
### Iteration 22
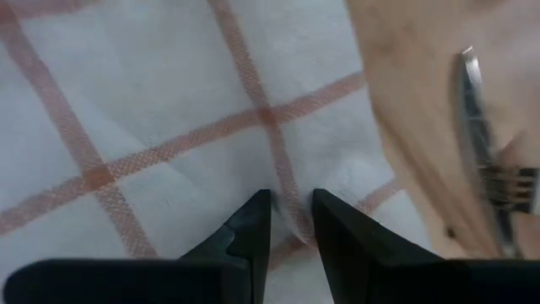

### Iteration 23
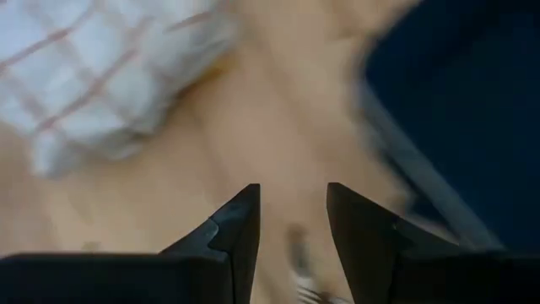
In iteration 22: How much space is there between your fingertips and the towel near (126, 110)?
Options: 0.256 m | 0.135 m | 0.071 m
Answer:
0.071 m
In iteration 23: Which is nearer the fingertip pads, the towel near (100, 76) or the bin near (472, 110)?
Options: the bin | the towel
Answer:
the towel
